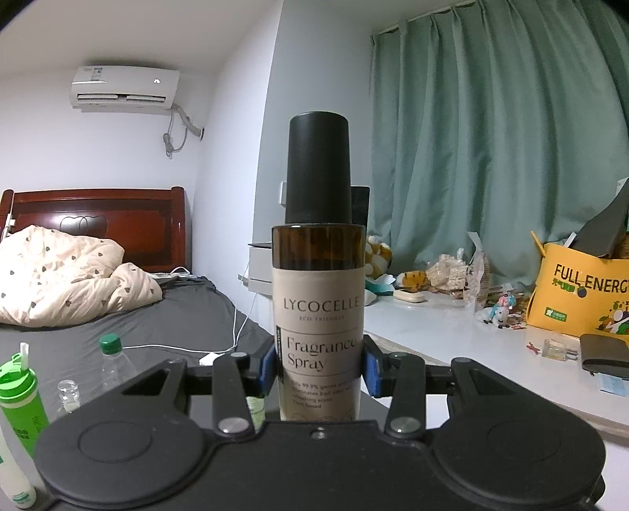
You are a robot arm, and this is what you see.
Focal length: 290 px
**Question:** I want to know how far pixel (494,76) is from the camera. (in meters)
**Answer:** 0.821

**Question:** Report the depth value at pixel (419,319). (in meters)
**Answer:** 0.703

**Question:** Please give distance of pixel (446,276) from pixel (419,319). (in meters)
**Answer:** 0.382

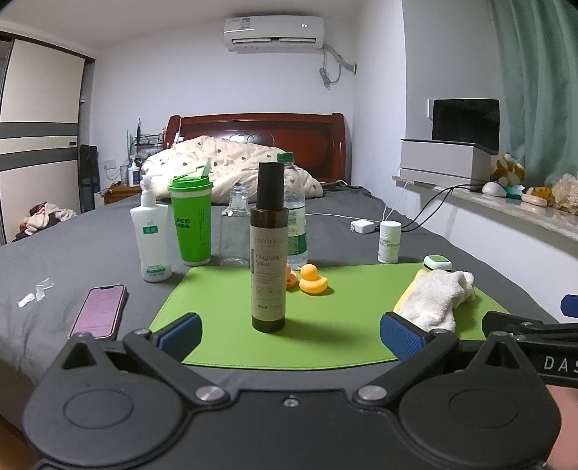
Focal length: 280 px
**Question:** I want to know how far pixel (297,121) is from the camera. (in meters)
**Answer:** 2.146

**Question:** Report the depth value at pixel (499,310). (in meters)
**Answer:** 0.346

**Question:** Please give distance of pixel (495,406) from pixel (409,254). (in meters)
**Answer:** 0.621

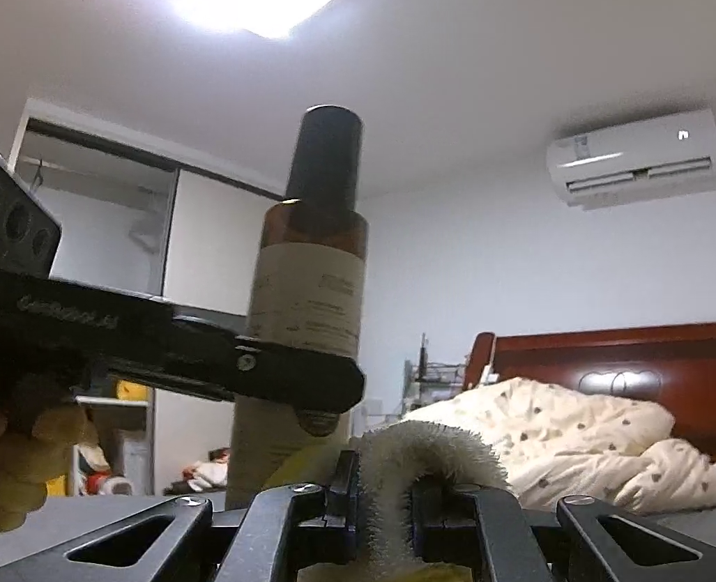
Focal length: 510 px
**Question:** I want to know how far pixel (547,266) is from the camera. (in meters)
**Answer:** 2.422

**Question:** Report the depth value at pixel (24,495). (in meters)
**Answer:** 0.174

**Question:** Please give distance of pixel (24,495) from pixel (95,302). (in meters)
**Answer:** 0.101

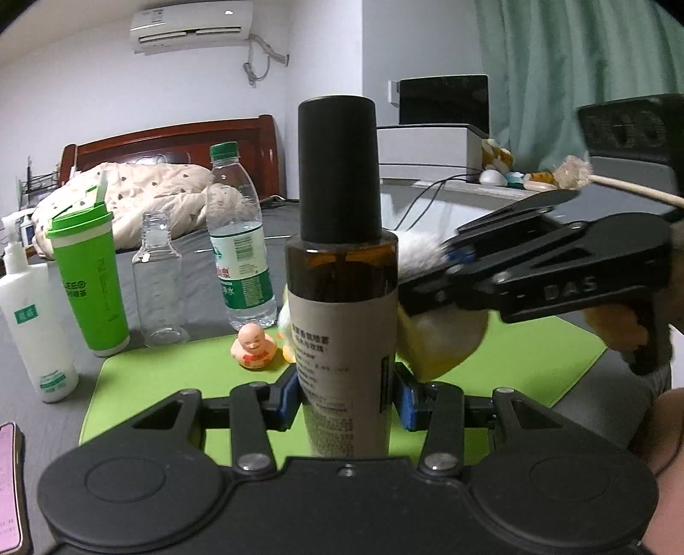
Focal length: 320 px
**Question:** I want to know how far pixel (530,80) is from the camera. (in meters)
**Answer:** 0.878

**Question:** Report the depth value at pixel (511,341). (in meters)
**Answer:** 0.325

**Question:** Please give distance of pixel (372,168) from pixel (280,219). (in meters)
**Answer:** 1.133

